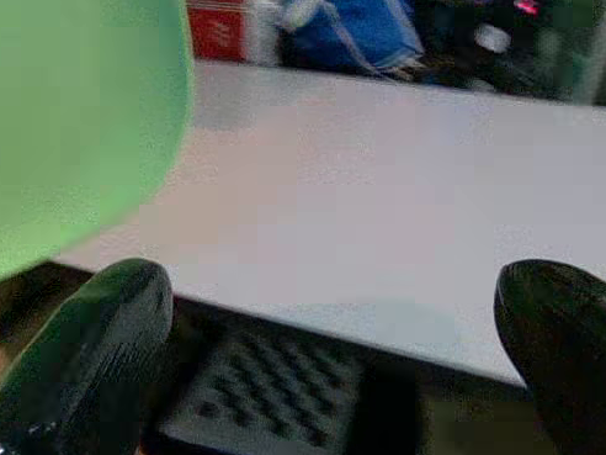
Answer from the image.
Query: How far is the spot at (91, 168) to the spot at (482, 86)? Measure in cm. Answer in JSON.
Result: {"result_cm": 101.8}
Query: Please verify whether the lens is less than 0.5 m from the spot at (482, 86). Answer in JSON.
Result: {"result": false}
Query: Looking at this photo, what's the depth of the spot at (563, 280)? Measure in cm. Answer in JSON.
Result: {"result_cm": 8.5}
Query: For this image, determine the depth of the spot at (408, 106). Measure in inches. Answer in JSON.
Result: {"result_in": 31.6}
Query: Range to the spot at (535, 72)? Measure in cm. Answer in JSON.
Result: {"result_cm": 103.5}
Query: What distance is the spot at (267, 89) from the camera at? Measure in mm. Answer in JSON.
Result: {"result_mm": 794}
